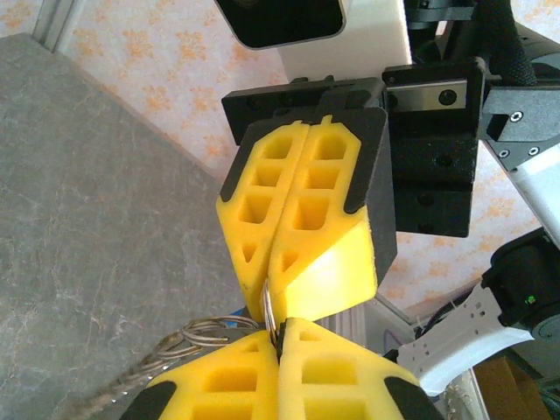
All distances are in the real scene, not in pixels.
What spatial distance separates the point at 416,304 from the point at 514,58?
815mm

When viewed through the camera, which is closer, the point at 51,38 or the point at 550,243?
the point at 550,243

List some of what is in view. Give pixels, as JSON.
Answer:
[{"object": "keyring", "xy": [269, 306]}]

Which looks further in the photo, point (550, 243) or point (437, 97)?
point (550, 243)

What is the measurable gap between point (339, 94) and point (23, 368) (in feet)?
1.23

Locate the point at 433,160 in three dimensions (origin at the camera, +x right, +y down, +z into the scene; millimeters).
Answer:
(61, -19, 132)

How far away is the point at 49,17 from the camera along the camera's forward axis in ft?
1.85

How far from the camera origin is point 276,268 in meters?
0.09

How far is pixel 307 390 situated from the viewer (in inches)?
2.37

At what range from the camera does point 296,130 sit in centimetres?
11.8

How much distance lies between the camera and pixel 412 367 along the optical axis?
1.573 feet

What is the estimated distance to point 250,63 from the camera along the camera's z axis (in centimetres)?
59.3

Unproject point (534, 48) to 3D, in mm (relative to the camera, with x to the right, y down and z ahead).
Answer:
(143, -90, 188)

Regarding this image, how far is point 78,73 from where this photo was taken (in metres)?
0.59

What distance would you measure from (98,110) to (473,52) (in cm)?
56.8

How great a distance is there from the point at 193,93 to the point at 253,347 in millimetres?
626

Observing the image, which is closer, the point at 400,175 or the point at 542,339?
the point at 400,175

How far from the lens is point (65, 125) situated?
0.51 m
